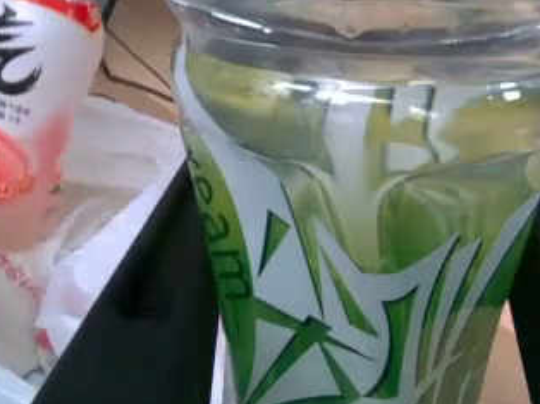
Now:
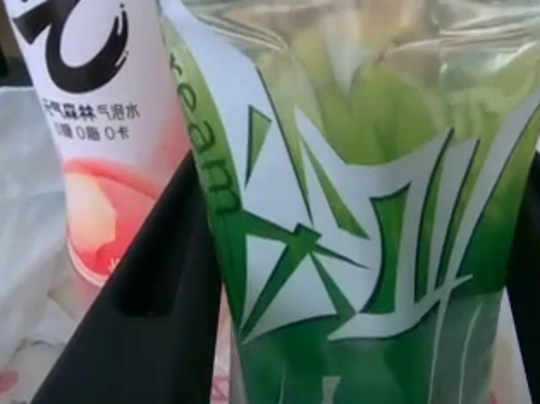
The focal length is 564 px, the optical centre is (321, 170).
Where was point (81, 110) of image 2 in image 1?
[0, 102]
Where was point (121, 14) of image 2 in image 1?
[39, 66]
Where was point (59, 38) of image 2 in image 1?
[4, 66]
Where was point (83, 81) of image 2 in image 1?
[7, 89]
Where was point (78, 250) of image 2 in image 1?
out of view
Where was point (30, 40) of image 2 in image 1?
out of view
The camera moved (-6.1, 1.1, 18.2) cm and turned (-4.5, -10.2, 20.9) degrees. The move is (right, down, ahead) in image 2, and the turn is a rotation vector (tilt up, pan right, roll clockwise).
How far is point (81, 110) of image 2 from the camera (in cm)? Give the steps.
Match in image 1: (0, 102)
Lens distortion: small
With the camera's turn undone = (0, 102) rotated by (4.5, 10.2, -20.9) degrees = (109, 158)
Disparity in y = 158 - 110 = 48 px
Pixels from centre = 158 - 170 = -12 px
Depth = (focal length * move down - pixels from centre * move ahead) / disparity = (564 * 1.1 - (-12) * 18.2) / 48 = (620.4 - (-218.4)) / 48 = 838.8 / 48 = 17.5 cm
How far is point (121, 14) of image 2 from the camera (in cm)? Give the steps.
Match in image 1: (39, 66)
Lens distortion: small
With the camera's turn undone = (39, 66) rotated by (4.5, 10.2, -20.9) degrees = (127, 114)
Disparity in y = 114 - 14 = 100 px
Pixels from centre = 114 - 170 = -56 px
Depth = (focal length * move down - pixels from centre * move ahead) / disparity = (564 * 1.1 - (-56) * 18.2) / 100 = (620.4 - (-1019.2)) / 100 = 1639.6 / 100 = 16.4 cm
